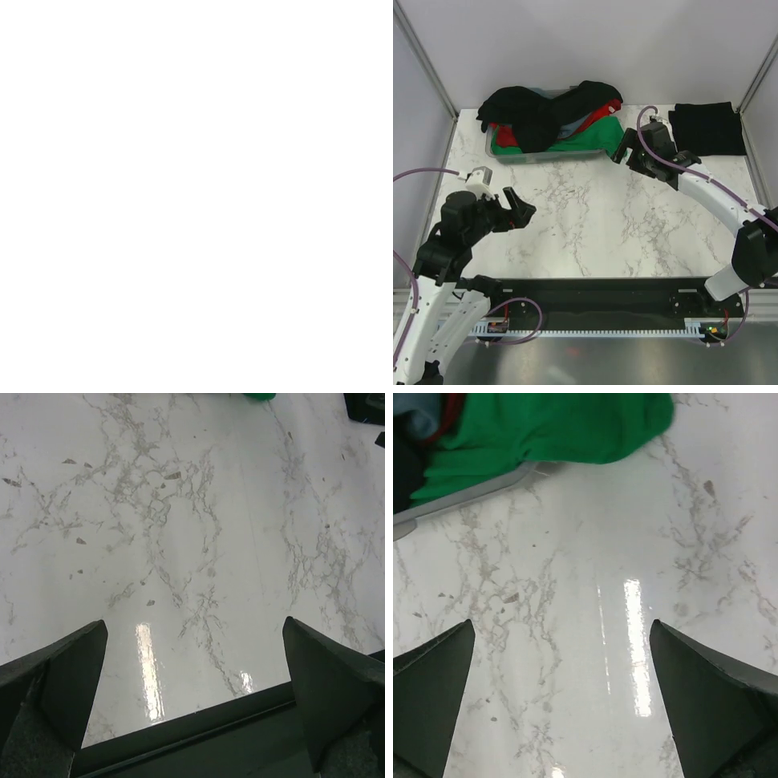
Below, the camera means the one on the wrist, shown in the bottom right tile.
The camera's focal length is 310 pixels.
Question: How far ahead along the tool axis is the green shirt at [550, 429] from the TCP? (Unit: cm)
Answer: approximately 14.7 centimeters

Question: How far do I shift left or right to line up with the green shirt at [550, 429]? (Unit: cm)
Answer: left by 0.7 centimeters

